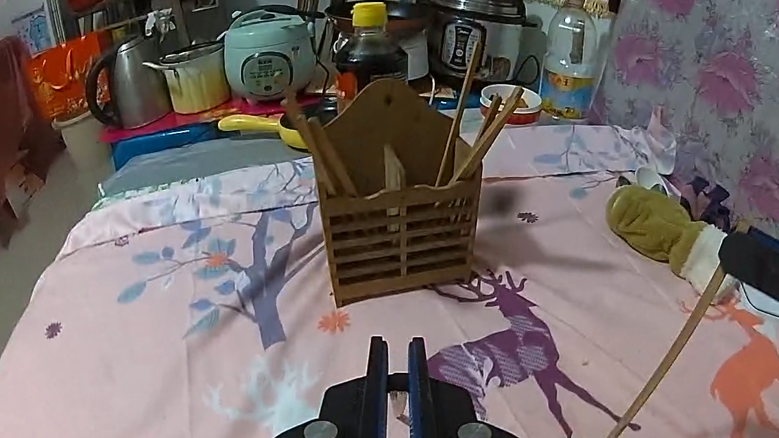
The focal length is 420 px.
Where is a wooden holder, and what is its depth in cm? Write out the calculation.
Position in the image: (389, 237)
Endpoints: (383, 80), (416, 287)
Span in the image = √((416 - 383)² + (287 - 80)²) = 210 px
True span ≈ 20.3 cm
Distance = focal length · true span / span in the image = 420 · 20.3 / 210 = 40.6 cm
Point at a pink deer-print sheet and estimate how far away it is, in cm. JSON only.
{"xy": [184, 323], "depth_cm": 37.7}
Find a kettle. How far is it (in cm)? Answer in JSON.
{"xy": [138, 88], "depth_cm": 82.3}
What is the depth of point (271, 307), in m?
0.401
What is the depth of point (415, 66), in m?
0.921
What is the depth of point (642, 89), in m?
0.683
